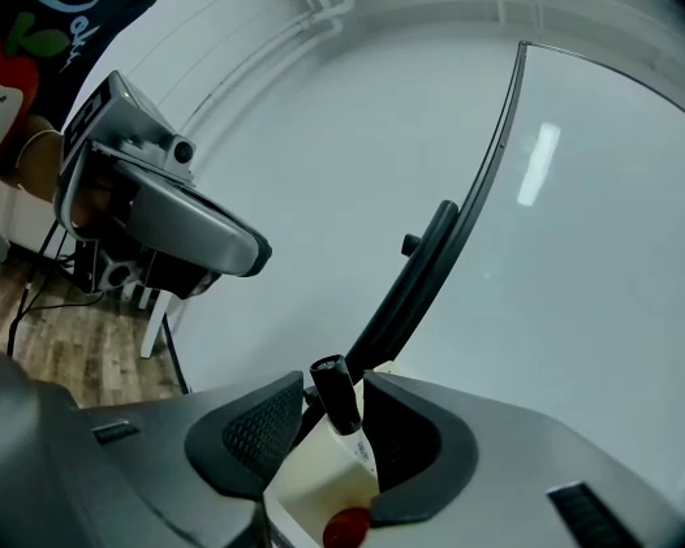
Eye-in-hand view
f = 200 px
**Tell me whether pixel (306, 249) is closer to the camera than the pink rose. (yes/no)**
no pink rose in this image

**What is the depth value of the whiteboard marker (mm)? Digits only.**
99

